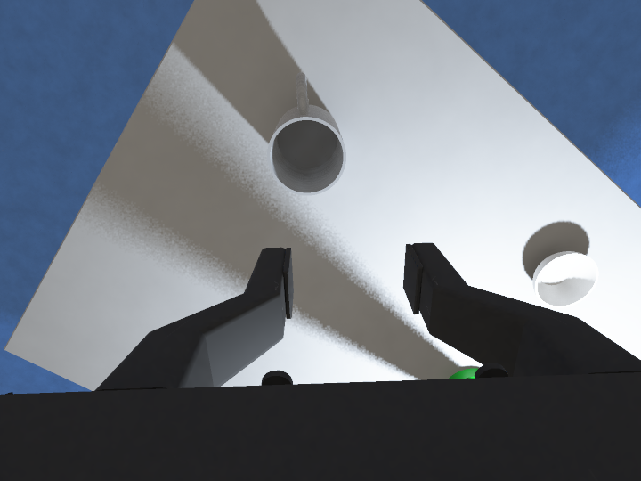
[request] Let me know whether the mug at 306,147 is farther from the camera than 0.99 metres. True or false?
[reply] false
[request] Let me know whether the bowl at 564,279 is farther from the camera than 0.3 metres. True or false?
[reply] true
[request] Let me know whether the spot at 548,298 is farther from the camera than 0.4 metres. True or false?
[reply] true
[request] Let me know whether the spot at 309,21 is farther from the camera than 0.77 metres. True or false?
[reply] false
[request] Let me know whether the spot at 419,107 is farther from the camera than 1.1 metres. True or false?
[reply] false
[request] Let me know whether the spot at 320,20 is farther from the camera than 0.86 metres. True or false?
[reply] false
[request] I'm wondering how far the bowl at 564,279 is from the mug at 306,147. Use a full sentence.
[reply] The segment joining the mug at 306,147 and the bowl at 564,279 has a length of 0.402 metres.
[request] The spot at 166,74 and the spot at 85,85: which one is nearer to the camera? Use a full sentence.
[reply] From the camera's viewpoint, the closer of the spot at 166,74 and the spot at 85,85 is the spot at 166,74.
